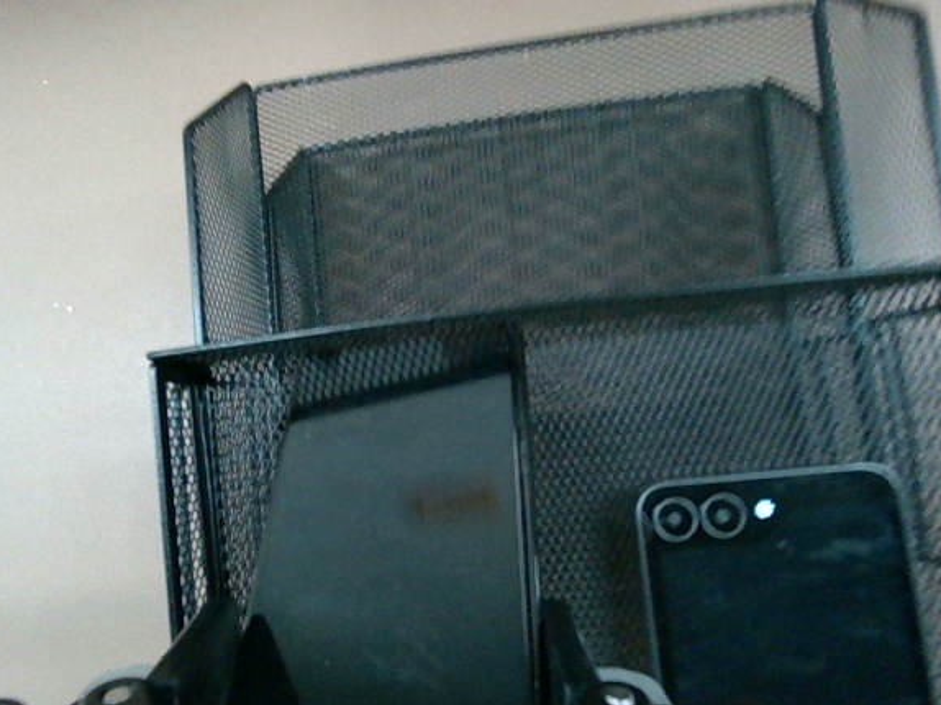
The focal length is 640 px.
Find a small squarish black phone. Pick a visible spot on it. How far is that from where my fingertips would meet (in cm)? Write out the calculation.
Where the fingertips would meet: at (391, 626), depth ≈ 16.4 cm
Small squarish black phone: at (782, 615), depth ≈ 17.6 cm
Forward = object depth − fingertip depth = 17.6 − 16.4 = 1.2 cm
Right of the fingertips ≈ 10.8 cm
Down from the fingertips ≈ 0.2 cm
Straight-line distance = √(forward² + right² + down²) = √(1.2² + 10.8² + 0.2²) = 10.9 cm
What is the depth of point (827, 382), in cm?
28.0
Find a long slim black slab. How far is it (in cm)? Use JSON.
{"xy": [399, 559], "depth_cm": 15.0}
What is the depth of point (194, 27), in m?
0.371
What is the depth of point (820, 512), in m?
0.177
